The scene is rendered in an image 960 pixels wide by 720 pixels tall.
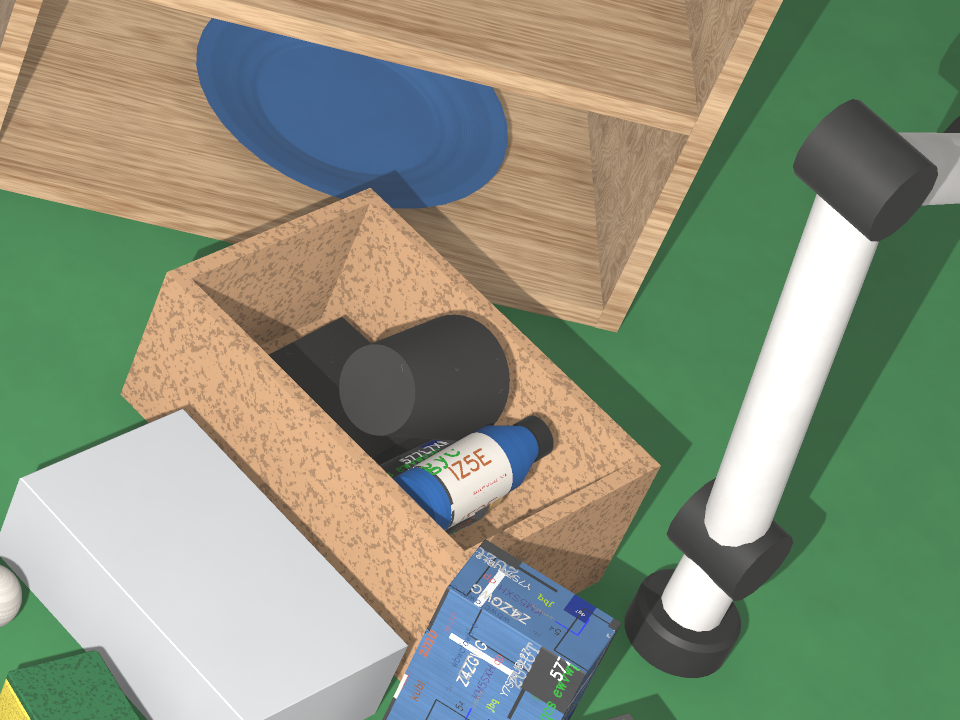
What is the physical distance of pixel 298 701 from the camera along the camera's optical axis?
7.555ft

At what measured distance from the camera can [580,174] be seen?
2.87 metres

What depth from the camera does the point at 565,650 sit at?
227.1 centimetres

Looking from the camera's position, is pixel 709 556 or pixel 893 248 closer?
pixel 709 556

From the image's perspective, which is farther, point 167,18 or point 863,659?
point 167,18

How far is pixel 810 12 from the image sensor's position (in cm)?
316.5

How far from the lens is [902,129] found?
3.09 metres

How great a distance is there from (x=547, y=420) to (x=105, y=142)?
415mm

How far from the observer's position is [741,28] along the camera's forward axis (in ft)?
8.46

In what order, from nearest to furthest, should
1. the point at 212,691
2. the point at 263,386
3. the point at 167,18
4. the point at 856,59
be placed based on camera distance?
the point at 212,691, the point at 263,386, the point at 167,18, the point at 856,59

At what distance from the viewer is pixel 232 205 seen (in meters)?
2.70

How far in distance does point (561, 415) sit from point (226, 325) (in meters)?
0.25

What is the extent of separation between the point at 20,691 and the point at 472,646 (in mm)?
282

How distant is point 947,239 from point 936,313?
9.9cm

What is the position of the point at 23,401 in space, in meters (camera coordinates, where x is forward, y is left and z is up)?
(2.512, 0.313, -0.028)

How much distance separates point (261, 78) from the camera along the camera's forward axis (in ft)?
9.23

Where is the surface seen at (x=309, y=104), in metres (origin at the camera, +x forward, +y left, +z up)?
(2.811, 0.131, 0.196)

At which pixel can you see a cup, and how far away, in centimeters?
(427, 381), 243.5 centimeters
